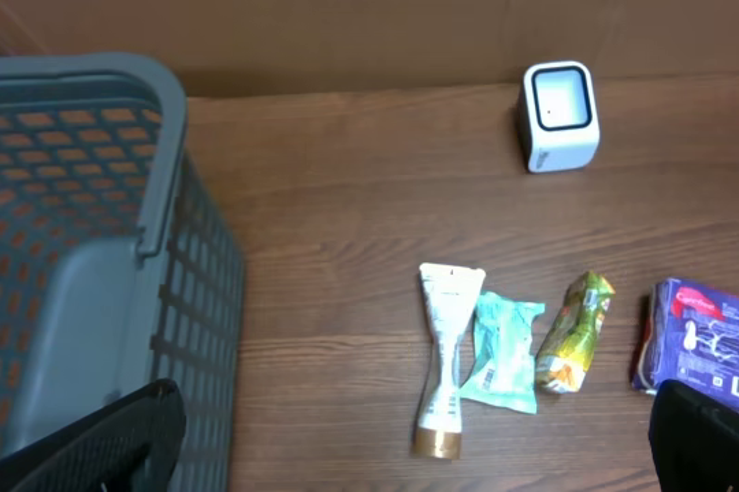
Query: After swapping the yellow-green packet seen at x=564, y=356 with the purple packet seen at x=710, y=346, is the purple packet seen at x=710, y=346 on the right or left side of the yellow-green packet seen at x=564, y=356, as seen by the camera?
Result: left
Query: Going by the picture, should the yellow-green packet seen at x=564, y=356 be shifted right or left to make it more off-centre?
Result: right
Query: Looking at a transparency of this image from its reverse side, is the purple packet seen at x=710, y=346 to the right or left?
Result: left
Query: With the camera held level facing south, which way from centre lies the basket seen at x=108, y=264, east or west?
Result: east
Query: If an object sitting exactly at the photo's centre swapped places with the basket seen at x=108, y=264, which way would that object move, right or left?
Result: left
